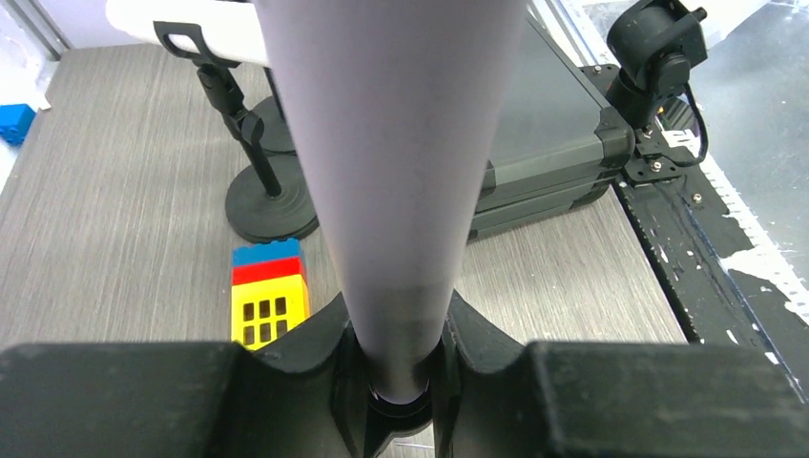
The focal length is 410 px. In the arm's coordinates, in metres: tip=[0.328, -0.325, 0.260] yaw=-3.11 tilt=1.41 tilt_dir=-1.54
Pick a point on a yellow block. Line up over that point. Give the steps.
Yellow block: pixel (271, 301)
Spot straight below the gripper: (413, 394)
Gap right in the image ≈ -0.127 m
Gap up in the image ≈ 0.075 m
Image right, in the arm's axes = (cos(yaw), sin(yaw)) = (cos(-3.11), sin(-3.11)) = (-1.000, -0.032)
Image up, in the arm's axes = (-sin(yaw), cos(yaw)) = (0.032, -1.000)
Move = gap right * image right + gap up * image up = -0.127 * (-1.000, -0.032) + 0.075 * (0.032, -1.000) = (0.129, -0.071) m
New position = tip + move = (0.328, -0.325) + (0.129, -0.071) = (0.457, -0.396) m
Distance to move = sqrt(0.129^2 + (-0.071)^2) = 0.147 m
Lined up before moving (within 0.02 m)? 0.147 >= 0.02, so no
